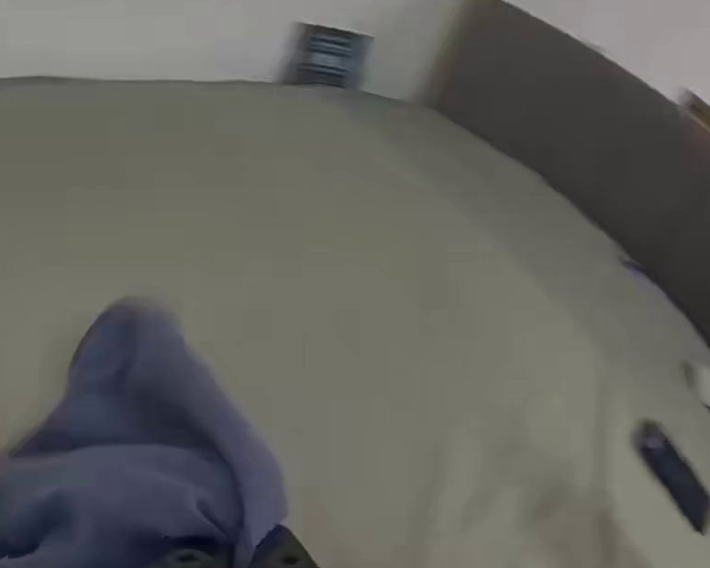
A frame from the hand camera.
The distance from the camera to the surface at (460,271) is 648 mm.
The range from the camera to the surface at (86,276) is 399 mm.
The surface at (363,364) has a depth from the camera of 458 mm.
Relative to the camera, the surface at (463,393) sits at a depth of 486 mm.
